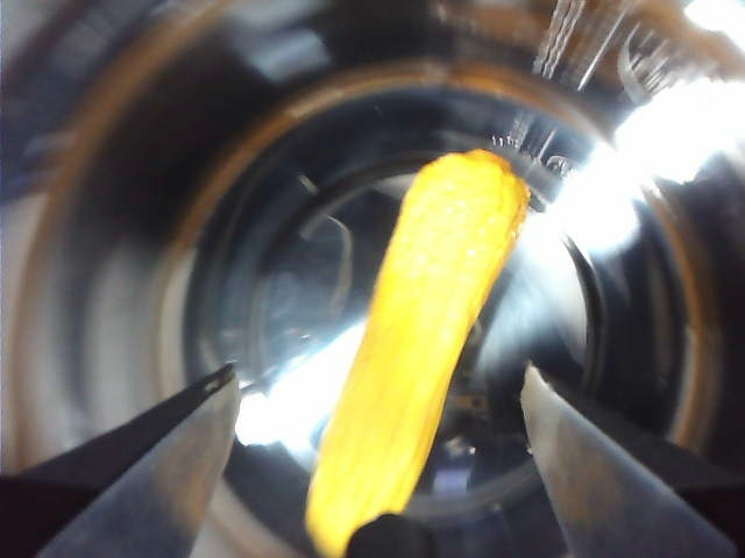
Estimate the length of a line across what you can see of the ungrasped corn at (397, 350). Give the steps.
Actual size ≈ 2.8 cm
Opposite edges: (363, 336), (453, 373)
Size in pixels = √((453 − 363)² + (373 − 336)²) = 97 px
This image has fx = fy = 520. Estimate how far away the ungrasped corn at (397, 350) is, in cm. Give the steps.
Depth = focal length × actual size / size in pixels = 520 × 2.8 / 97 = 15.0 cm
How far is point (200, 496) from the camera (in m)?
0.109
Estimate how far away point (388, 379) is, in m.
0.150
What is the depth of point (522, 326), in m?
0.215
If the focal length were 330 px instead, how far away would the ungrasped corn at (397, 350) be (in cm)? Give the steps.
Depth = focal length × actual size / size in pixels = 330 × 2.8 / 97 = 9.5 cm
